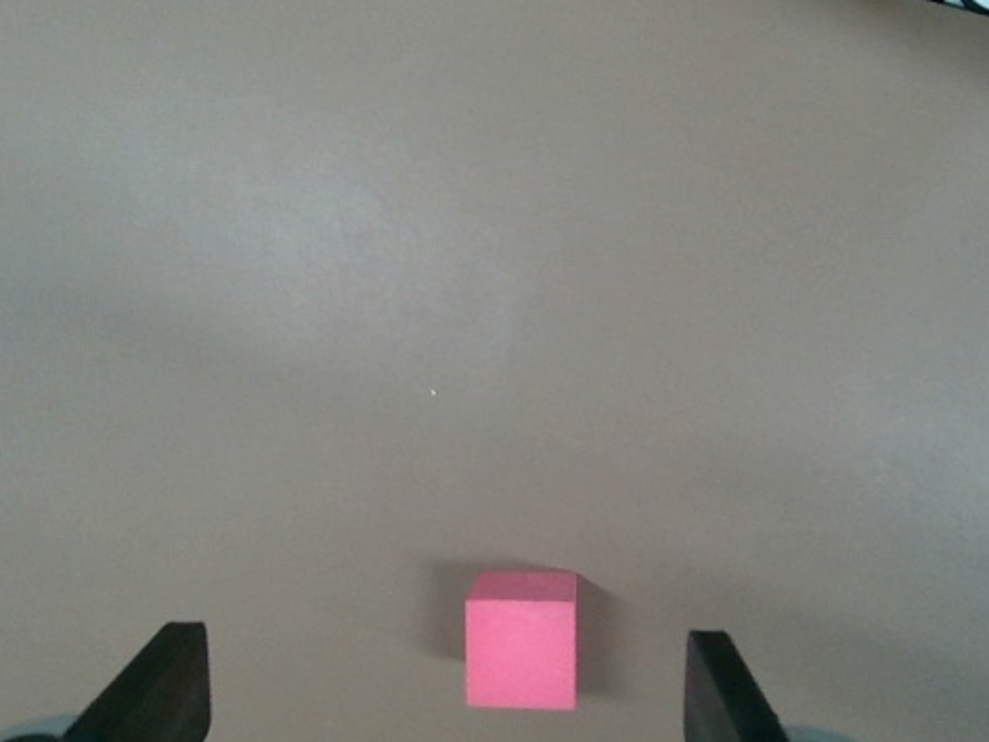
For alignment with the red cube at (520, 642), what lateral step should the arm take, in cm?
That's 2 centimetres to the right.
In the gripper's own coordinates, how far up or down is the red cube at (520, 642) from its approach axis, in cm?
It's 11 centimetres down.
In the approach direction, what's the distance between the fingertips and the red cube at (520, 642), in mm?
Approximately 266 millimetres.
